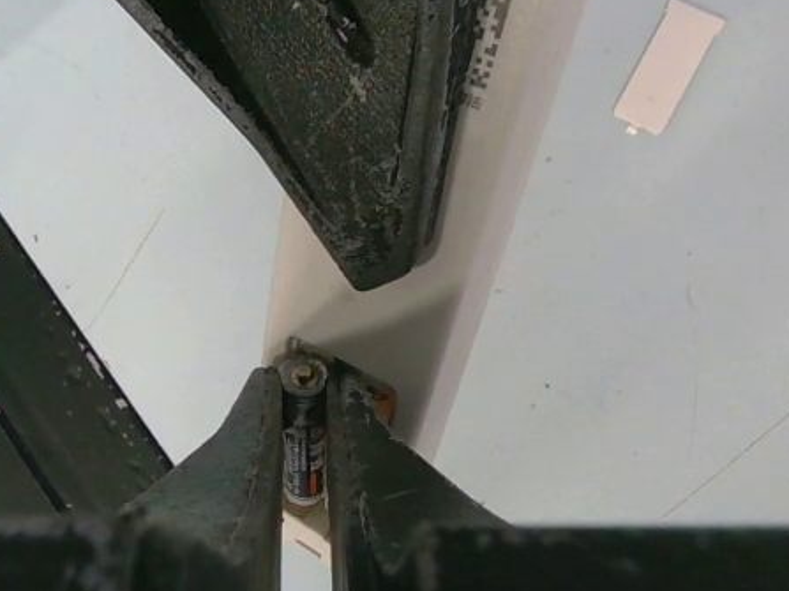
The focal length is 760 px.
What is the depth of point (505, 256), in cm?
36.0
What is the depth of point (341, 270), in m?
0.121
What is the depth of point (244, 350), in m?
0.379
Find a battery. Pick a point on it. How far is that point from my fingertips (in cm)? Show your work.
Where the fingertips would meet: pixel (307, 381), depth ≈ 14.9 cm
Battery: pixel (300, 369), depth ≈ 13.5 cm
Forward = object depth − fingertip depth = 13.5 − 14.9 = -1.4 cm
Right of the fingertips ≈ -0.1 cm
Down from the fingertips ≈ -0.4 cm
Straight-line distance = √(forward² + right² + down²) = √((-1.4)² + (-0.1)² + (-0.4)²) = 1.5 cm
